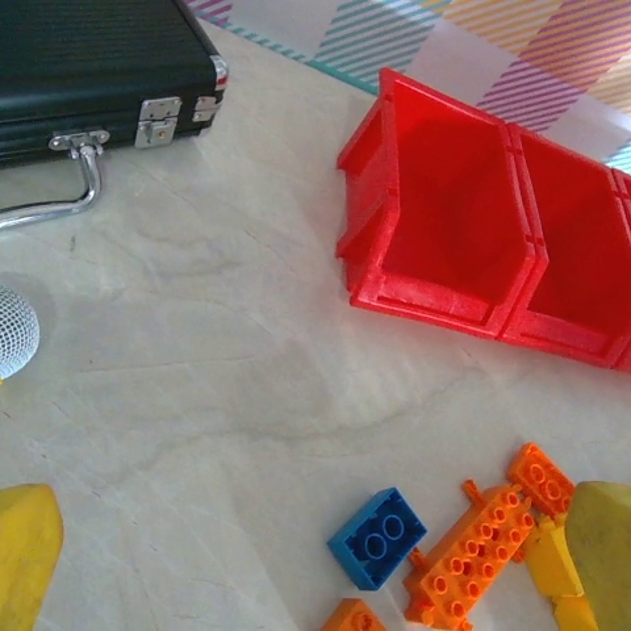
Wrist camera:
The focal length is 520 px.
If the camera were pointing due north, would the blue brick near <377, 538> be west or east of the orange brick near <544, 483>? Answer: West
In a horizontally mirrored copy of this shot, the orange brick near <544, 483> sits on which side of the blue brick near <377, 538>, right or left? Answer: Left
